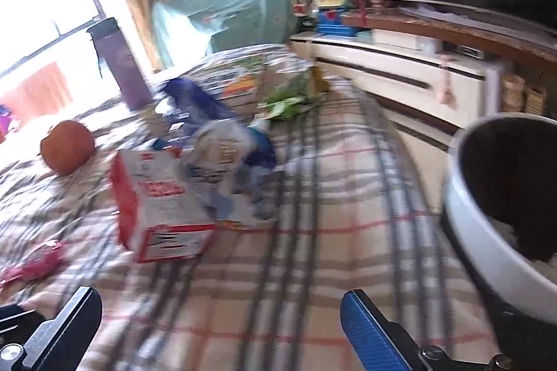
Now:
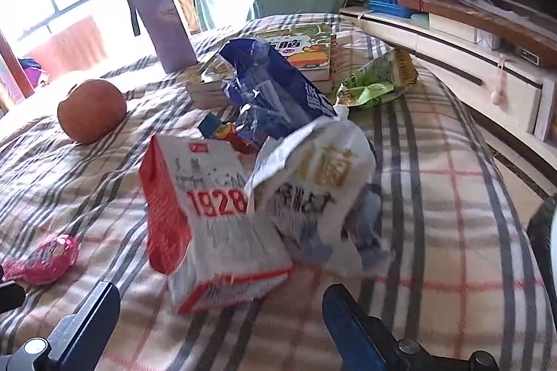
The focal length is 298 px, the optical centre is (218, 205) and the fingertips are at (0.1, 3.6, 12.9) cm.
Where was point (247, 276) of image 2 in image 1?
[180, 226]
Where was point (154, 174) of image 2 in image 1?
[118, 178]
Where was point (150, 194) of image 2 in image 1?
[117, 190]
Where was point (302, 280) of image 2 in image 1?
[228, 238]
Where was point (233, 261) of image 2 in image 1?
[169, 218]
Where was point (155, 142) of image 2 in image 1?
[118, 156]
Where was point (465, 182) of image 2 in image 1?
[358, 157]
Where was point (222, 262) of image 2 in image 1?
[162, 219]
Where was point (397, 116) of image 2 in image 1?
[308, 120]
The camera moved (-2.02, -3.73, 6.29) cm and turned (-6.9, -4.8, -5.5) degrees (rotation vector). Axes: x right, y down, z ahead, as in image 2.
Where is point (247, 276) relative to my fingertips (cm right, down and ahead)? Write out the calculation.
Match in image 1: (180, 226)
Lens distortion: small
Without the rotation = (180, 226) rotated by (6.9, 4.8, 5.5) degrees = (205, 188)
Shift in y = 188 - 276 = -88 px
Pixels from centre = 188 - 205 = -17 px
Depth = (focal length * move down - pixels from centre * move ahead) / shift = (298 * (-3.73) - (-17) * 6.29) / (-88) = (-1111.54 - (-106.93)) / (-88) = -1004.61 / (-88) = 11.4 cm
Right of the camera = (x - centre x) * depth / focal length = (247 - 218) * 11.4 / 298 = 1.1 cm
Down from the camera = (y - centre y) * depth / focal length = (276 - 205) * 11.4 / 298 = 2.7 cm
Offset = (right, down, depth) - fingertips = (1.1, 2.7, 11.4) - (0.1, 3.6, 12.9) = (1.0, -0.9, -1.5) cm
Between the fingers? maybe
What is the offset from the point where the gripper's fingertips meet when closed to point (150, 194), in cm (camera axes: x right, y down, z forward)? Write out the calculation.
Match in image 1: (117, 190)
Lens distortion: small
Without the rotation = (117, 190) rotated by (6.9, 4.8, 5.5) degrees = (146, 146)
Shift in y = 146 - 194 = -48 px
Pixels from centre = 146 - 205 = -59 px
Depth = (focal length * move down - pixels from centre * move ahead) / shift = (298 * (-3.73) - (-59) * 6.29) / (-48) = (-1111.54 - (-371.11)) / (-48) = -740.43 / (-48) = 15.4 cm
Right of the camera = (x - centre x) * depth / focal length = (150 - 218) * 15.4 / 298 = -3.5 cm
Down from the camera = (y - centre y) * depth / focal length = (194 - 205) * 15.4 / 298 = -0.6 cm
Offset = (right, down, depth) - fingertips = (-3.5, -0.6, 15.4) - (0.1, 3.6, 12.9) = (-3.6, -4.2, 2.5) cm
Between the fingers? no
